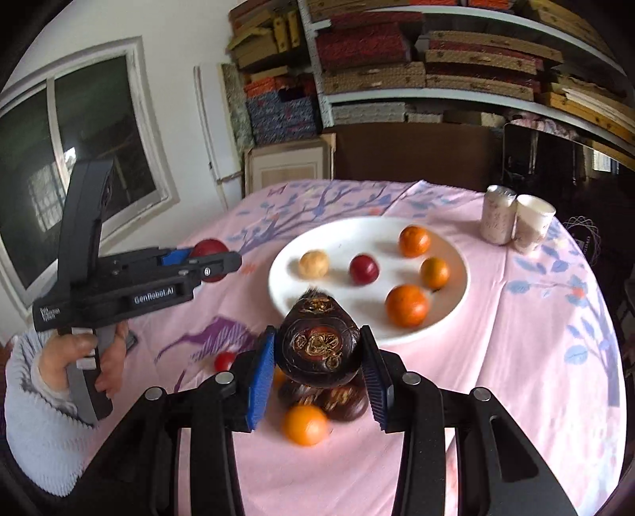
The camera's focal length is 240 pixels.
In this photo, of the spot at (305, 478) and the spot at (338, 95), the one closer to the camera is the spot at (305, 478).
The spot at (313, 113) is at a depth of 1.220m.
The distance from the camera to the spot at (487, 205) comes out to 0.325m.
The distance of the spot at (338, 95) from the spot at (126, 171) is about 1.296m.
